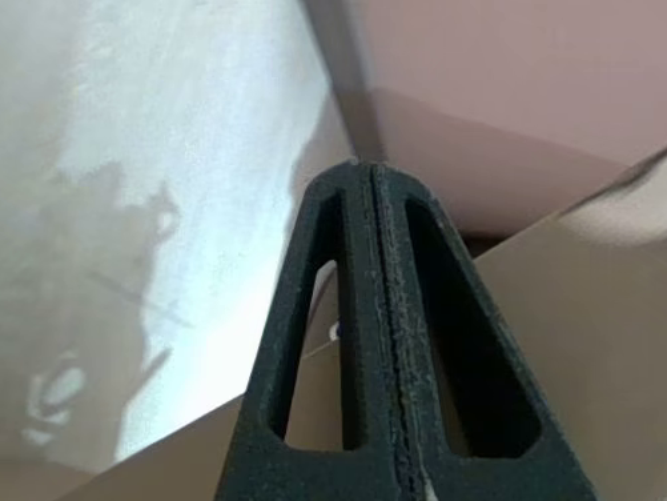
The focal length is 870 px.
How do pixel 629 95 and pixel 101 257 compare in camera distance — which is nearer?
pixel 101 257

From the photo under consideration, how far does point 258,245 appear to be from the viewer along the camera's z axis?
2.263 ft

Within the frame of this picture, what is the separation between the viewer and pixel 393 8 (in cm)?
71.6

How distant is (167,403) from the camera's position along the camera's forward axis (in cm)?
56.5

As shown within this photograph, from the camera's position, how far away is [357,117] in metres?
0.882

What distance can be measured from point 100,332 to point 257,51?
0.251m

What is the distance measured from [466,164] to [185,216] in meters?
0.467

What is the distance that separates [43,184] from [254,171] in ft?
0.926

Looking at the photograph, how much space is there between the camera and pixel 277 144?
692mm

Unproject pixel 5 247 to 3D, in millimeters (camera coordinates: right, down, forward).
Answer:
(-139, -1, 362)

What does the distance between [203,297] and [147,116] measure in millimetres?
168

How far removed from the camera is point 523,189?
0.949 meters

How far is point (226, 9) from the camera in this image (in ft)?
1.783

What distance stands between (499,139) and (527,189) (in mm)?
103

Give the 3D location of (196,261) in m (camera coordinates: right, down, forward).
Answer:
(-0.091, 0.007, 0.569)

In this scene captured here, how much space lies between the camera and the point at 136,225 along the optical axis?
47.2cm

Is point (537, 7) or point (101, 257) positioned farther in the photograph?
point (537, 7)

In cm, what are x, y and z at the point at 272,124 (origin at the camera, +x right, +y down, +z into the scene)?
(-4.8, -9.7, 66.7)

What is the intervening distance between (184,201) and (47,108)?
6.59 inches

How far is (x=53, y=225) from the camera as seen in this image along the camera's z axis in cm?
39.4
